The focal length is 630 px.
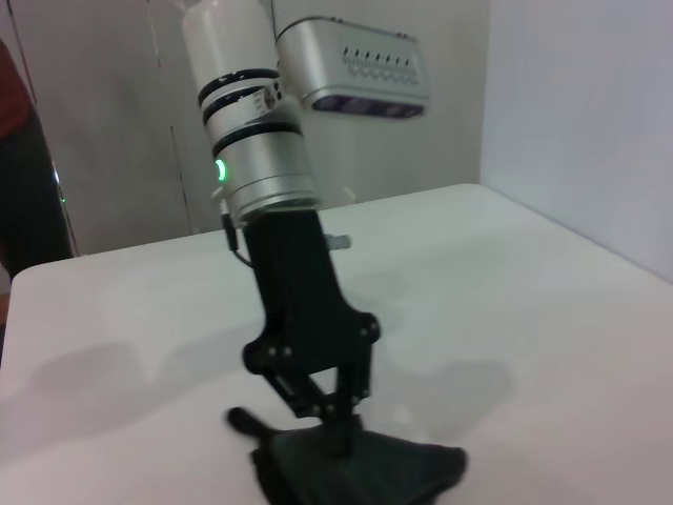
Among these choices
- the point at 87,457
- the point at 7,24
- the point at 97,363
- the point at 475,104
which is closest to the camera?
the point at 87,457

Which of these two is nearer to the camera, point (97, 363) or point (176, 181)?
point (97, 363)

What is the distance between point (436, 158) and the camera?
4.061 feet

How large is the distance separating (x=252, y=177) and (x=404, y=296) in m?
0.30

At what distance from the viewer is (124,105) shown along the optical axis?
1490 millimetres

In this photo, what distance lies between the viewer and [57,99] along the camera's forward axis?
4.764ft

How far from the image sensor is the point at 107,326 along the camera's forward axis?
1.875 ft

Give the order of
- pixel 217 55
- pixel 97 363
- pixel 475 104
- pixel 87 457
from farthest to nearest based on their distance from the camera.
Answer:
1. pixel 475 104
2. pixel 97 363
3. pixel 87 457
4. pixel 217 55

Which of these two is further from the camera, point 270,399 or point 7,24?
point 7,24

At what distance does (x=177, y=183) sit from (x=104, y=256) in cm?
94.2

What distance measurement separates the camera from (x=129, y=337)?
1.819 ft

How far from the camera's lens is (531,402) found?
1.520 ft

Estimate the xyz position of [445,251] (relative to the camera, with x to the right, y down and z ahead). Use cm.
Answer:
(11.0, -0.3, 68.5)

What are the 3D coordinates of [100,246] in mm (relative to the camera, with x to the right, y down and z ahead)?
(-620, -20, 1638)

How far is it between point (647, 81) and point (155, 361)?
1.629 feet

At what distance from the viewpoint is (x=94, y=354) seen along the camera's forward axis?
1.750 feet

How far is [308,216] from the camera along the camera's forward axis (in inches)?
13.59

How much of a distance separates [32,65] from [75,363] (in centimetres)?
112.2

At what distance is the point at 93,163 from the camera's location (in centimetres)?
153.4

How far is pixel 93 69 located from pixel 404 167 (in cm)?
73.1

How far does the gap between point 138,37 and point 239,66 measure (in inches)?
48.12

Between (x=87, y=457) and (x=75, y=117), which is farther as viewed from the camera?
(x=75, y=117)

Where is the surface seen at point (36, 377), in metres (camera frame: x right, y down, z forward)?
(-0.243, 0.097, 0.509)
